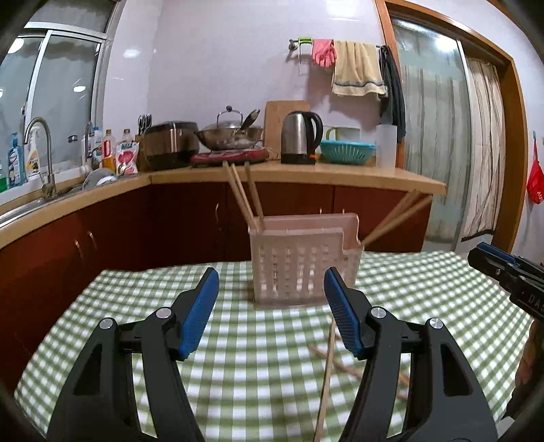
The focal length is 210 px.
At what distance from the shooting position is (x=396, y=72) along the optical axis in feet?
2.579

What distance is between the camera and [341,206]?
648 millimetres

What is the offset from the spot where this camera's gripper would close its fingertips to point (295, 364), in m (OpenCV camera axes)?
(0.031, 0.158, 0.098)

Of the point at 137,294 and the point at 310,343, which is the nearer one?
the point at 310,343

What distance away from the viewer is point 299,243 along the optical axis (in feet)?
0.962

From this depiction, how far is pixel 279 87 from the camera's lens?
1058 mm

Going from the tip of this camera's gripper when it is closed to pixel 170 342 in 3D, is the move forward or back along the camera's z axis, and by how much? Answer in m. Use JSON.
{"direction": "back", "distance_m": 0.069}

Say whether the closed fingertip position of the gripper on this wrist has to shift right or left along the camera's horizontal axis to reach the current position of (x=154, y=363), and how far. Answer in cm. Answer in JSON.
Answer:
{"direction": "left", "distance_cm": 3.9}

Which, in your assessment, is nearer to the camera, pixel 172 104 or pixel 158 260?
pixel 158 260

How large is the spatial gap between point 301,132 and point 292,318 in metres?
0.706

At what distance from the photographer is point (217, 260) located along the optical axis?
825 millimetres

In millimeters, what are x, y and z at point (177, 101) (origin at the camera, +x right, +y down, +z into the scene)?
(-666, -826, 1197)

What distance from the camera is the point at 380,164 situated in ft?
2.908

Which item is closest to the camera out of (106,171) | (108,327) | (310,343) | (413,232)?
(108,327)

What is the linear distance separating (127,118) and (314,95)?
1257 millimetres

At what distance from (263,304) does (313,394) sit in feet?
0.585

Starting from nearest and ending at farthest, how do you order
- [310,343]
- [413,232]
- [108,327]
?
[108,327] → [310,343] → [413,232]

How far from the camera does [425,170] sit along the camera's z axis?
1.232m

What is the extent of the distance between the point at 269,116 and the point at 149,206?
2.618 ft

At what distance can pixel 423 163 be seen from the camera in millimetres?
1221

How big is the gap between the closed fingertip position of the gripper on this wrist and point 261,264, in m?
0.181

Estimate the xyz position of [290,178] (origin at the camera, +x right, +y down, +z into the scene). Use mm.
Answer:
(57, -126, 640)

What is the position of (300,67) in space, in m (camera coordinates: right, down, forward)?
(0.164, -0.889, 0.988)

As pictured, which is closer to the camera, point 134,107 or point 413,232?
point 413,232

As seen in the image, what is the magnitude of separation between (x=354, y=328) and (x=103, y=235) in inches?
30.21

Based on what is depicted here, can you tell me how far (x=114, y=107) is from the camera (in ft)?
3.073

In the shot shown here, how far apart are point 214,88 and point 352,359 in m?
1.457
